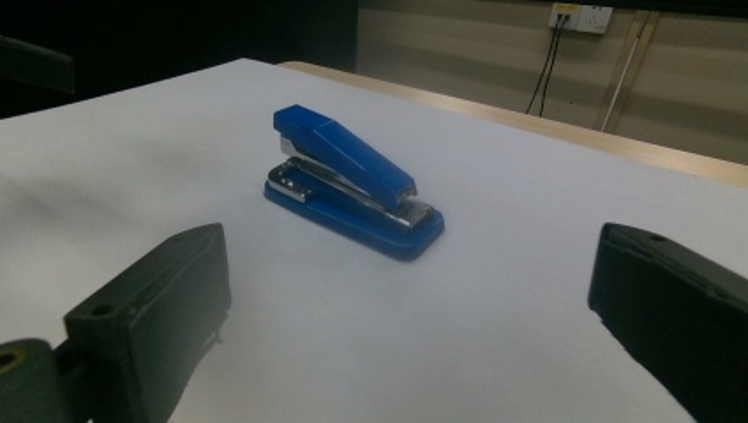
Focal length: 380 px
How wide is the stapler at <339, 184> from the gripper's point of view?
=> ~59 mm
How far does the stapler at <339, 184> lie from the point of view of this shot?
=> ~259 mm
